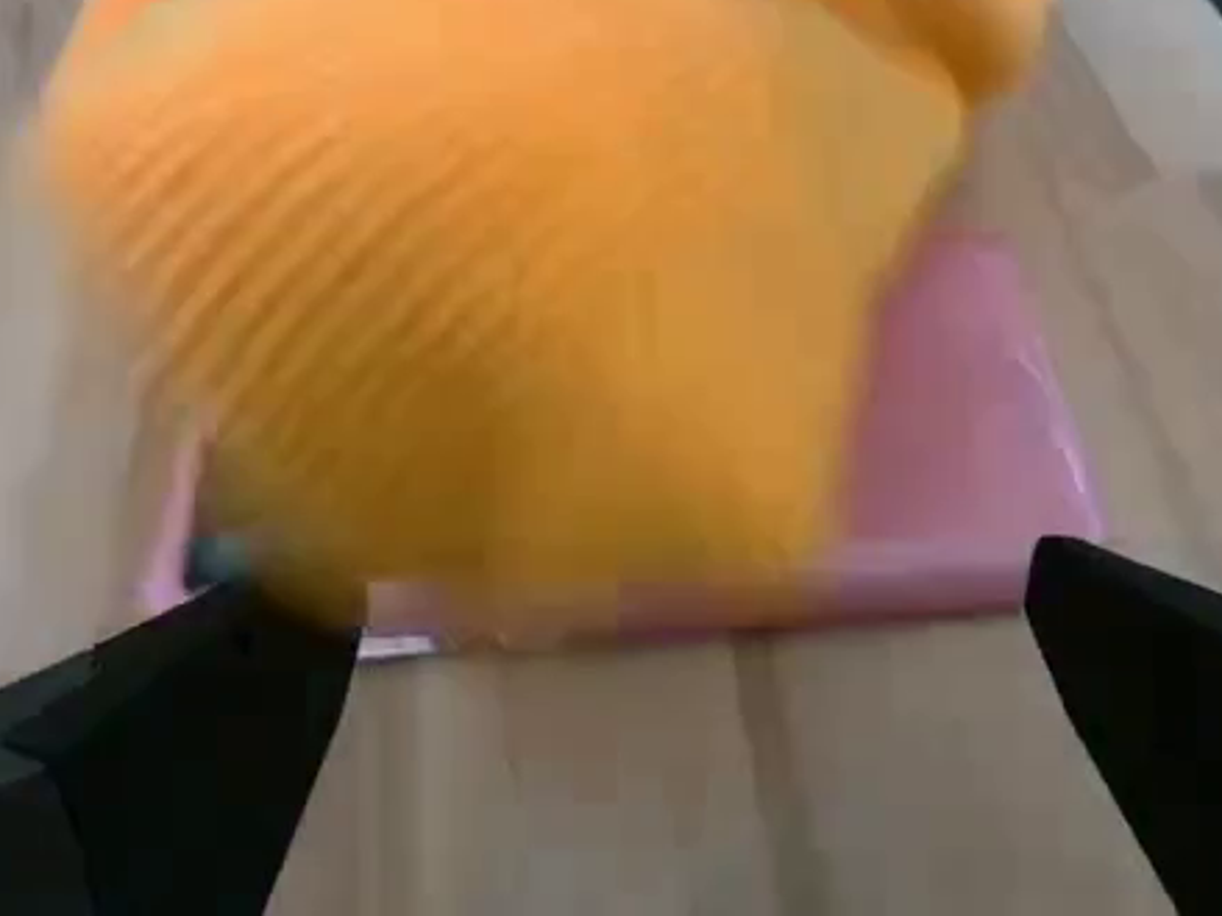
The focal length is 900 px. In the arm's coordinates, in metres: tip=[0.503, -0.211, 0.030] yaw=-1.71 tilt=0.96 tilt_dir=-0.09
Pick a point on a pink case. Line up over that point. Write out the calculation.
Pink case: pixel (967, 452)
Where the gripper would land: (708, 581)
Error right in the picture ≈ 0.045 m
Error up in the picture ≈ 0.036 m
Picture right, in the arm's axes = (cos(yaw), sin(yaw)) = (cos(-1.71), sin(-1.71)) = (-0.139, -0.990)
Picture up, in the arm's axes = (-sin(yaw), cos(yaw)) = (0.990, -0.139)
Move = error right × picture right + error up × picture up = 0.045 × (-0.139, -0.990) + 0.036 × (0.990, -0.139) = (0.029, -0.050) m
New position = tip + move = (0.503, -0.211) + (0.029, -0.050) = (0.532, -0.261) m
Distance to move = √(0.029² + (-0.050)²) = 0.058 m
Lined up before the move (within 0.02 m)? 0.058 ≥ 0.02, so no
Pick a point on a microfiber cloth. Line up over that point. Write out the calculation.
Microfiber cloth: pixel (496, 168)
Where the gripper would land: (708, 581)
Error right in the picture ≈ -0.016 m
Error up in the picture ≈ 0.009 m
Picture right, in the arm's axes = (cos(yaw), sin(yaw)) = (cos(-1.71), sin(-1.71)) = (-0.139, -0.990)
Picture up, in the arm's axes = (-sin(yaw), cos(yaw)) = (0.990, -0.139)
Move = error right × picture right + error up × picture up = -0.016 × (-0.139, -0.990) + 0.009 × (0.990, -0.139) = (0.011, 0.015) m
New position = tip + move = (0.503, -0.211) + (0.011, 0.015) = (0.514, -0.196) m
Distance to move = √(0.011² + 0.015²) = 0.019 m
Lined up before the move (within 0.02 m)? 0.019 < 0.02, so yes
